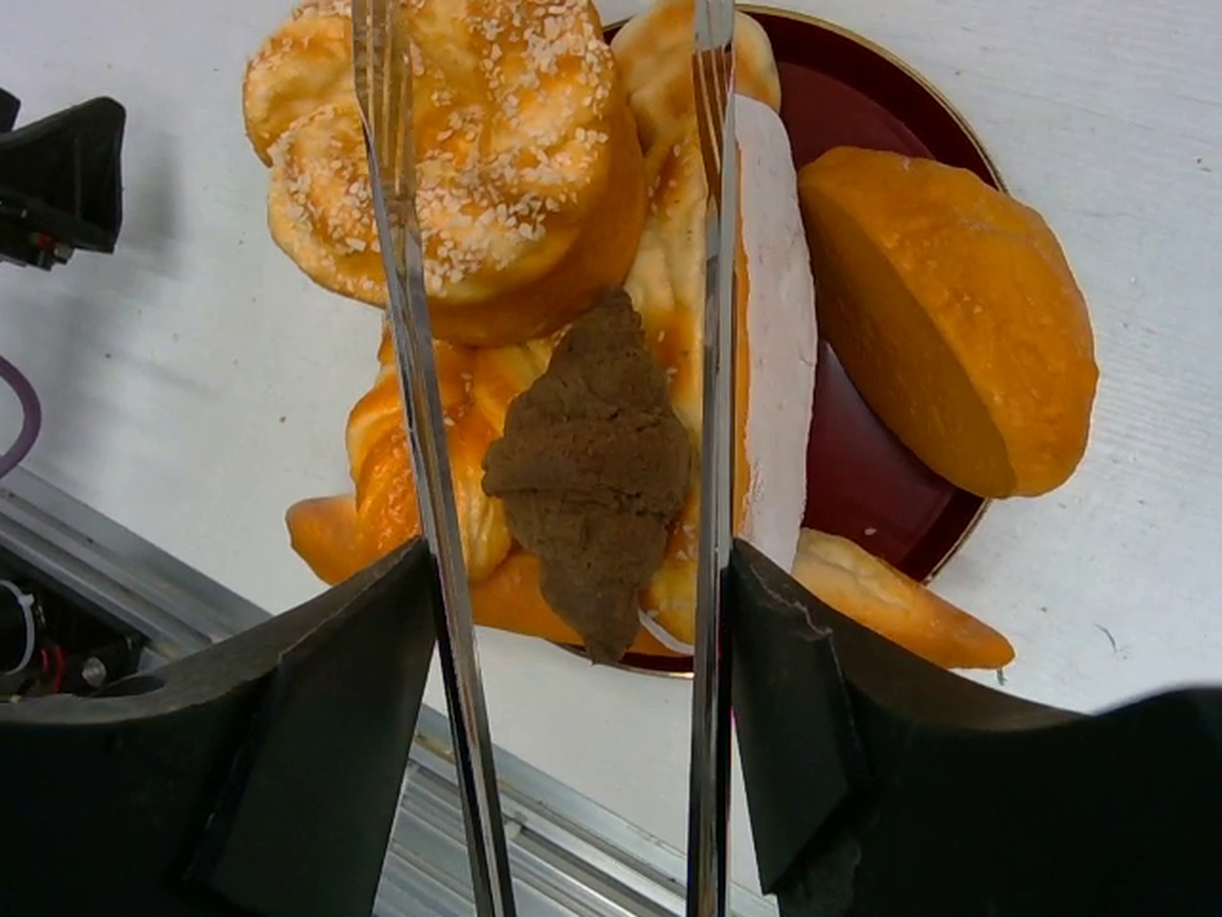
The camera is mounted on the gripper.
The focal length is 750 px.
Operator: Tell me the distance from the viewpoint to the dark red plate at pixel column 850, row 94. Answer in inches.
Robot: 12.9 in from the camera.
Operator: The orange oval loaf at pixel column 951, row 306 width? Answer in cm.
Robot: About 9.9 cm across.
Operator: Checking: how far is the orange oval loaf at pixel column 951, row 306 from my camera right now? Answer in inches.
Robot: I'd estimate 9.2 in.
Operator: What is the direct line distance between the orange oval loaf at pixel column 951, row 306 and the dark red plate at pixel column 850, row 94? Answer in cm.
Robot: I get 14.9 cm.
